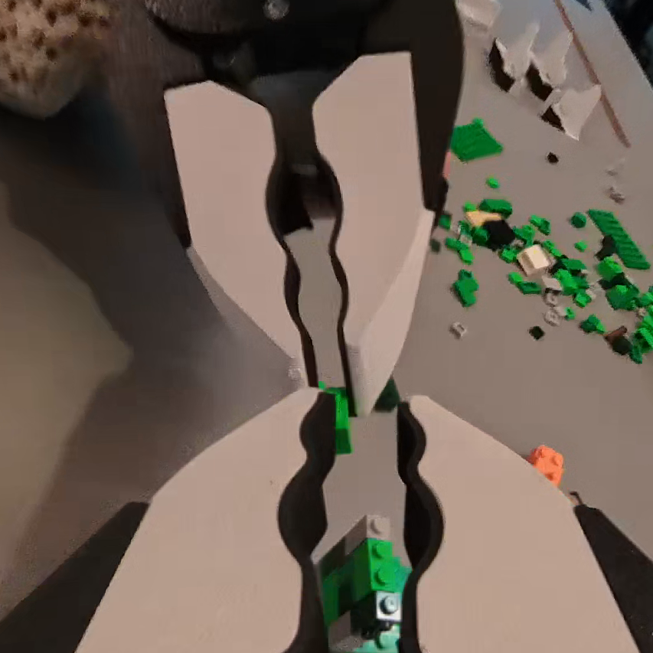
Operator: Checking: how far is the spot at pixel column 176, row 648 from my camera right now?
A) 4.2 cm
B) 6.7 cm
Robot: B
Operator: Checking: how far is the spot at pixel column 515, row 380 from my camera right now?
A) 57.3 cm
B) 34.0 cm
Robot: B
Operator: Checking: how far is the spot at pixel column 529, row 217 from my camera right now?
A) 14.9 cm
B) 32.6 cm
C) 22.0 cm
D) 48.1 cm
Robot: D
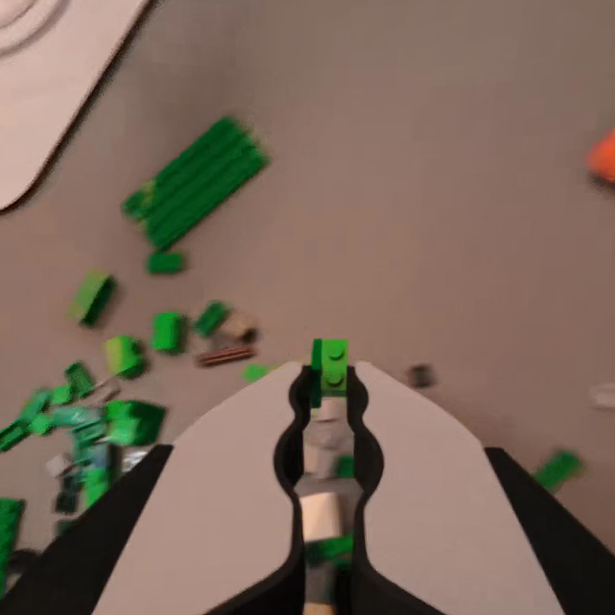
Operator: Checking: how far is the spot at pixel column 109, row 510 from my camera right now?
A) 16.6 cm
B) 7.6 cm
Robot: B
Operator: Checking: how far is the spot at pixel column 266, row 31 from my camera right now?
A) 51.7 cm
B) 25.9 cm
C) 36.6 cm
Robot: B
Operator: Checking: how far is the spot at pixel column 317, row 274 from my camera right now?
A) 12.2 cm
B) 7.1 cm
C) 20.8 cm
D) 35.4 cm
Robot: C
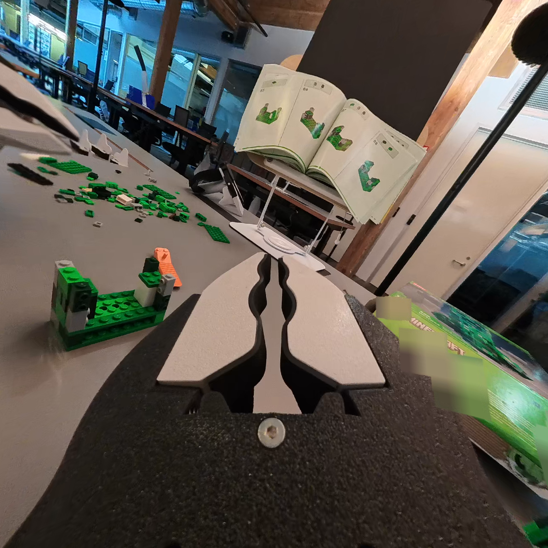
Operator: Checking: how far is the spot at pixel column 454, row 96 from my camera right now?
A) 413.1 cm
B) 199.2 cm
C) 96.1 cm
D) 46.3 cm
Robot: B
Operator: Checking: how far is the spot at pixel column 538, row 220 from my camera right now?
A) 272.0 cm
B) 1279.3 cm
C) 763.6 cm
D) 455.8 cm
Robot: A
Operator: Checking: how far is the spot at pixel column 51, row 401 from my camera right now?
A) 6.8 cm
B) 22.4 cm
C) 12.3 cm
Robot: C
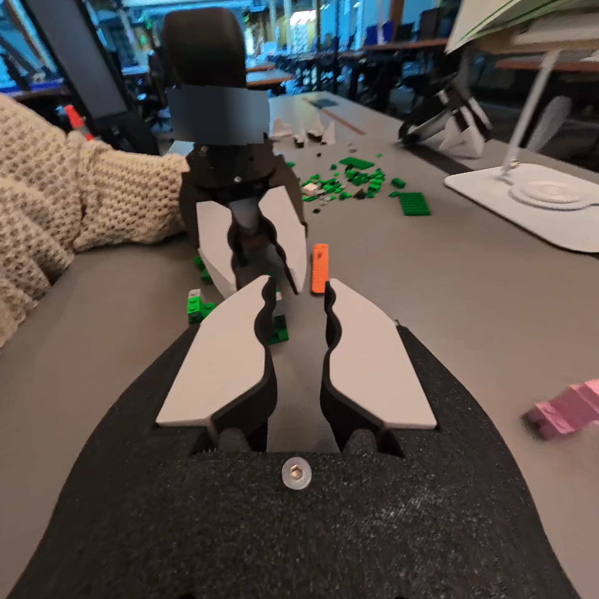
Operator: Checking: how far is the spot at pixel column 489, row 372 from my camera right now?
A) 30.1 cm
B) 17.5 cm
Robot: B
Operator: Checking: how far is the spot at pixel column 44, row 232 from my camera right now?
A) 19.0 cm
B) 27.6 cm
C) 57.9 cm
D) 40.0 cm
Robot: B
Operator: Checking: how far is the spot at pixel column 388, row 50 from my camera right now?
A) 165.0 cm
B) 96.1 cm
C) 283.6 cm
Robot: C
